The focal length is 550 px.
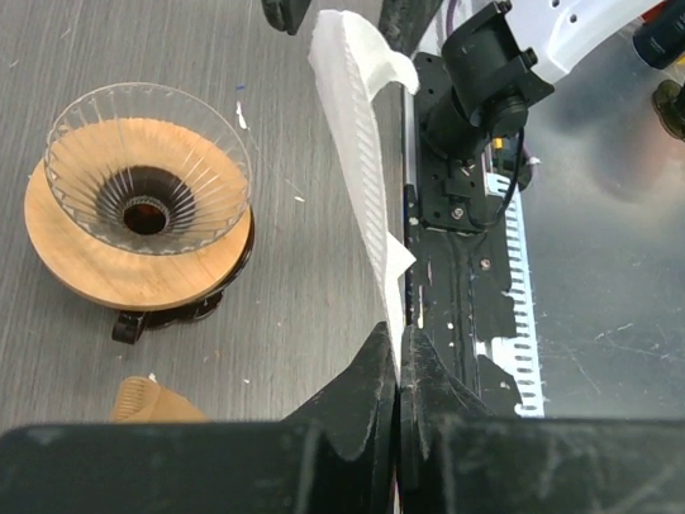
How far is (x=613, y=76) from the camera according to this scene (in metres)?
0.680

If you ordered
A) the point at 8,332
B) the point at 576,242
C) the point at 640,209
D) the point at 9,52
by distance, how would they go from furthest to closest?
the point at 640,209
the point at 576,242
the point at 9,52
the point at 8,332

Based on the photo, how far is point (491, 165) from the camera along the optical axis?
556 mm

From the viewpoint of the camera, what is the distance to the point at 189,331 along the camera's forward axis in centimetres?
41.1

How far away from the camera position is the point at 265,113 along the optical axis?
1.637 feet

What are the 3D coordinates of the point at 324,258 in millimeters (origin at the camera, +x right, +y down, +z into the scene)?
(-13, 2, 465)

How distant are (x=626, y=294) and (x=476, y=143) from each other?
0.236 meters

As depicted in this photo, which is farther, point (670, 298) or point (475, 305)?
point (670, 298)

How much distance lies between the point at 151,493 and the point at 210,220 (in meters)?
0.315

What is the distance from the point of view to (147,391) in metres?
0.185

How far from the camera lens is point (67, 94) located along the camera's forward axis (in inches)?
17.69

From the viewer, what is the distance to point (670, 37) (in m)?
0.673

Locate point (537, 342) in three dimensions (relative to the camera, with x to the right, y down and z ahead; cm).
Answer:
(18.4, 8.0, 49.6)

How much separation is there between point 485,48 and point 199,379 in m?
0.329

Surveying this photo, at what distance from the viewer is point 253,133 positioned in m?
0.488

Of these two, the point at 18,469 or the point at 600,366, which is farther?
the point at 600,366

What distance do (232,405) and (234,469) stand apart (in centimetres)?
38.6

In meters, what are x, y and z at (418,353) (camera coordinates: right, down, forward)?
(0.016, 0.021, 0.115)

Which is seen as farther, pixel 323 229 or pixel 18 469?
pixel 323 229

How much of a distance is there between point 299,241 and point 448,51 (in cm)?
19.9

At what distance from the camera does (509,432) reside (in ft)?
0.108

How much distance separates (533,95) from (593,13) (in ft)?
0.254

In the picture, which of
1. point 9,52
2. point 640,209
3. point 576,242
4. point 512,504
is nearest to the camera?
point 512,504
